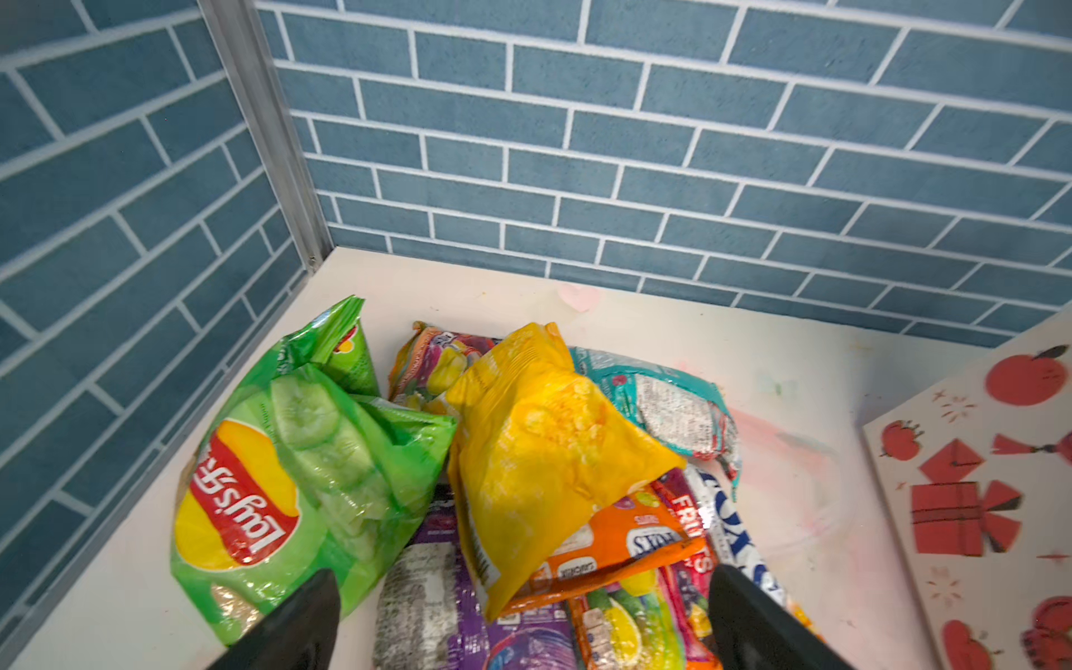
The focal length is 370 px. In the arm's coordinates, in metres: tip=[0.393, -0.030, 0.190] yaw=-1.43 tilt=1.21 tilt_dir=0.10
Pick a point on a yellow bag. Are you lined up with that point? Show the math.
Yellow bag: at (549, 456)
Going straight down, the gripper lands at: (491, 661)
Offset right in the picture ≈ 0.019 m
Offset up in the picture ≈ 0.062 m
Picture right, in the arm's axes = (cos(yaw), sin(yaw)) = (cos(-1.43), sin(-1.43)) = (0.140, -0.990)
Picture up, in the arm's axes = (-sin(yaw), cos(yaw)) = (0.990, 0.140)
Move = offset right * picture right + offset up * picture up = 0.019 * (0.140, -0.990) + 0.062 * (0.990, 0.140) = (0.064, -0.010) m
Goal = tip + move = (0.393, -0.030) + (0.064, -0.010) = (0.457, -0.040) m
Length of the move = sqrt(0.064^2 + (-0.010)^2) = 0.065 m
Lined up (within 0.02 m)? 0.065 >= 0.02, so no
